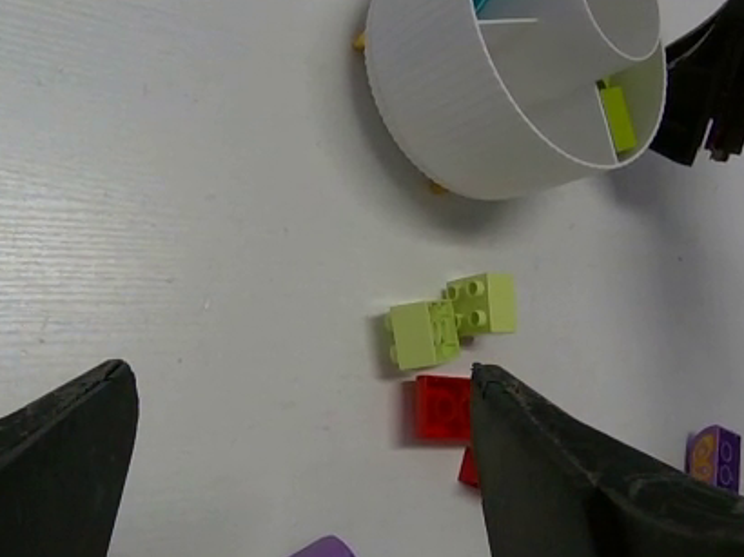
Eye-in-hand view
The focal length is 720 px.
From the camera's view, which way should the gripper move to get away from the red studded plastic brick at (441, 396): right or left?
left
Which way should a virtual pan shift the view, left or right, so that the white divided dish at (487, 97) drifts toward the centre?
right
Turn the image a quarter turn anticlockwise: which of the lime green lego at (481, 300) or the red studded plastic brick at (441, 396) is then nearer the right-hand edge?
the red studded plastic brick
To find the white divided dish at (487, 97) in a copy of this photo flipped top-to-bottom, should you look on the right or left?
right
